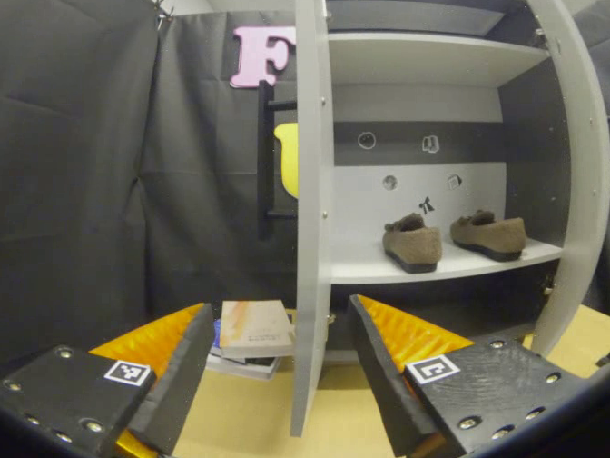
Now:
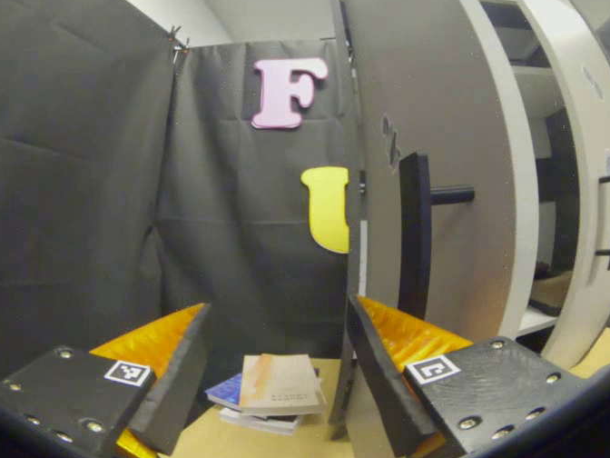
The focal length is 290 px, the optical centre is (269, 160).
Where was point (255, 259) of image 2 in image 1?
[231, 207]
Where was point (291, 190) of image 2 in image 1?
[264, 143]
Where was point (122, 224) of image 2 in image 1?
[110, 177]
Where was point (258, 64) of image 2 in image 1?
[237, 30]
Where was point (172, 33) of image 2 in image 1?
[158, 2]
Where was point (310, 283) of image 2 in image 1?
[279, 228]
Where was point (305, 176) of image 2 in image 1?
[278, 131]
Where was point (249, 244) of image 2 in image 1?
[225, 194]
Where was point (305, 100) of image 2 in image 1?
[280, 63]
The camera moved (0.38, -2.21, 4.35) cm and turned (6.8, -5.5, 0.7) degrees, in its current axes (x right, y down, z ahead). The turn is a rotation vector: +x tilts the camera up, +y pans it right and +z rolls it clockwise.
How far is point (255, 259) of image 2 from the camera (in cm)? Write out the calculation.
Match in image 1: (231, 207)
Lens distortion: too large to triangulate
Estimated depth ≈ 37.4 cm
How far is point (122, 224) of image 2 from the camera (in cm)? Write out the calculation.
Match in image 1: (110, 177)
Lens distortion: too large to triangulate
Estimated depth ≈ 33.9 cm
